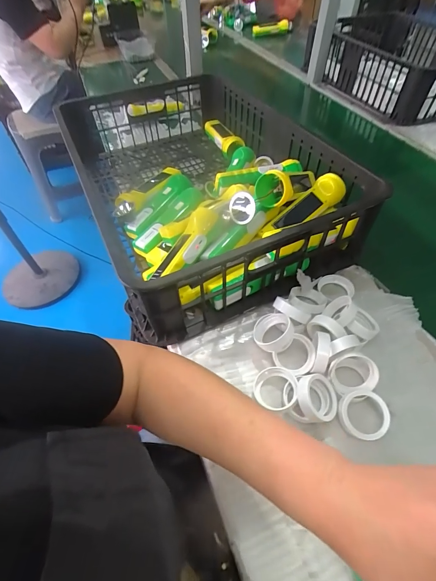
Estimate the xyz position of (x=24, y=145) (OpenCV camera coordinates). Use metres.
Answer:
(-0.966, -0.722, 1.506)

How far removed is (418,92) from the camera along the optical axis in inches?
32.05

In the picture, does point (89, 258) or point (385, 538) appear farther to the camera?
point (89, 258)

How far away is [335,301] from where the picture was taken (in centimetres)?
43.9

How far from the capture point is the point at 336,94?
104.6cm

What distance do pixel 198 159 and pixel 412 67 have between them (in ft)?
2.039

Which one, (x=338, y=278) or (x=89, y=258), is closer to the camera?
(x=338, y=278)

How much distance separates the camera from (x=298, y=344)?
419 millimetres

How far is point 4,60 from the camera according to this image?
1.216 metres

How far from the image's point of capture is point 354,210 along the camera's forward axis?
1.354 feet

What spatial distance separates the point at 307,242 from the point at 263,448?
278 mm

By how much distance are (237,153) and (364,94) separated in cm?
60.4

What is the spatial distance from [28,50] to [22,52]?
42 mm

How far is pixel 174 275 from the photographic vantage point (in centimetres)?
33.4

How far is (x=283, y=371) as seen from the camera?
1.232 feet

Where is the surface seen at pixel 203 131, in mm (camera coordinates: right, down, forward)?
(-40, -421, 799)

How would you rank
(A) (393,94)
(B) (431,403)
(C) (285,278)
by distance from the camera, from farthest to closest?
1. (A) (393,94)
2. (C) (285,278)
3. (B) (431,403)

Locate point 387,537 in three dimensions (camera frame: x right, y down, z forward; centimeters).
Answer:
(9.5, 13.9, 17.0)

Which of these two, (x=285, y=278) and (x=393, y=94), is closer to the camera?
(x=285, y=278)

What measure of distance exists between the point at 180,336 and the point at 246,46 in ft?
4.429

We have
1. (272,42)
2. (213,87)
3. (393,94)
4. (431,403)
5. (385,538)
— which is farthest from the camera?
(272,42)

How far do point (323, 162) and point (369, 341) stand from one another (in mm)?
319

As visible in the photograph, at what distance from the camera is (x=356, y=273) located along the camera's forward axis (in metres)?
0.509
